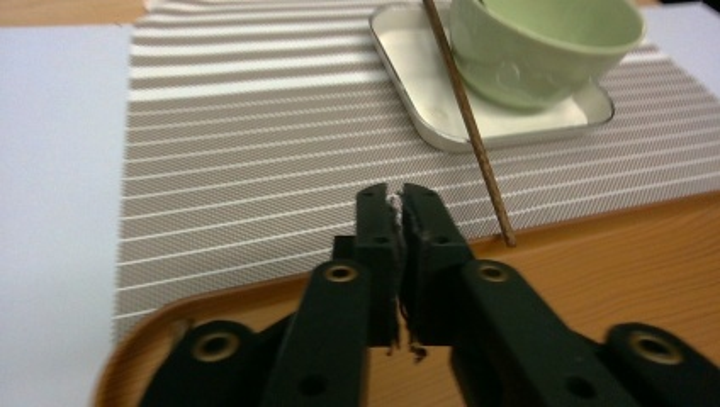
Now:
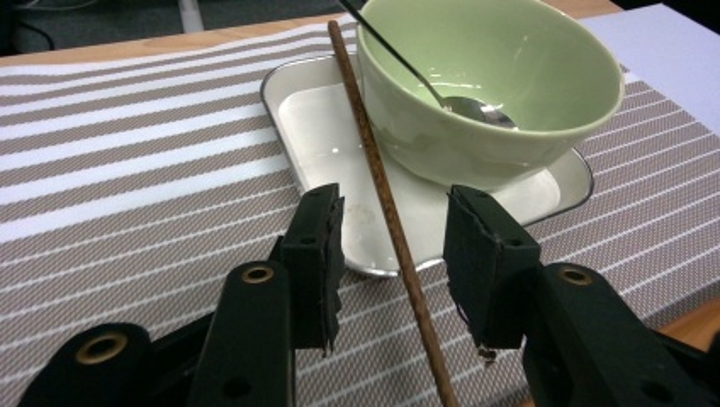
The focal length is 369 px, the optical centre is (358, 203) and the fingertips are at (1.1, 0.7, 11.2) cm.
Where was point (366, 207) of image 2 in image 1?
[442, 109]
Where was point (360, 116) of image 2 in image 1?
[444, 45]
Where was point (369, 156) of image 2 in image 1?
[450, 71]
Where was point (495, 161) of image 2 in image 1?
[543, 78]
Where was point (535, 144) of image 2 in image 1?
[576, 57]
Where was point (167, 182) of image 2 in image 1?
[299, 75]
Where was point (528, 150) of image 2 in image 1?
[571, 62]
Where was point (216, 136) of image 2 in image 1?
[333, 53]
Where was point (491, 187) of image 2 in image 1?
[535, 105]
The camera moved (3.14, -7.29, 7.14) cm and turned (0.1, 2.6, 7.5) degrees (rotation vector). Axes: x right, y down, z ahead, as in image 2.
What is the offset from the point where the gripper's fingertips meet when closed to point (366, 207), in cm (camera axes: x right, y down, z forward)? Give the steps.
In image 1: (442, 109)
Lens distortion: small
Without the rotation = (442, 109) rotated by (-0.1, -2.6, -7.5) degrees = (412, 101)
Disparity in y = 101 - 207 = -106 px
Pixels from centre = 101 - 203 = -102 px
Depth = (focal length * move down - pixels from centre * move ahead) / disparity = (369 * (-7.29) - (-102) * 7.14) / (-106) = (-2690.01 - (-728.28)) / (-106) = -1961.73 / (-106) = 18.5 cm
Right of the camera = (x - centre x) * depth / focal length = (366 - 358) * 18.5 / 369 = 0.4 cm
Down from the camera = (y - centre y) * depth / focal length = (207 - 203) * 18.5 / 369 = 0.2 cm
From the fingertips = (right, down, depth) - fingertips = (0.4, 0.2, 18.5) - (1.1, 0.7, 11.2) = (-0.7, -0.5, 7.3) cm
Between the fingers? no
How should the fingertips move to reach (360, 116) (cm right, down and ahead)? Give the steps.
In image 1: (444, 45)
Lens distortion: small
Without the rotation = (444, 45) rotated by (-0.1, -2.6, -7.5) degrees = (405, 38)
Disparity in y = 38 - 116 = -78 px
Pixels from centre = 38 - 203 = -165 px
Depth = (focal length * move down - pixels from centre * move ahead) / disparity = (369 * (-7.29) - (-165) * 7.14) / (-78) = (-2690.01 - (-1178.1)) / (-78) = -1511.91 / (-78) = 19.4 cm
Right of the camera = (x - centre x) * depth / focal length = (360 - 358) * 19.4 / 369 = 0.1 cm
Down from the camera = (y - centre y) * depth / focal length = (116 - 203) * 19.4 / 369 = -4.6 cm
From the fingertips = (right, down, depth) - fingertips = (0.1, -4.6, 19.4) - (1.1, 0.7, 11.2) = (-1.0, -5.3, 8.2) cm
Between the fingers? no
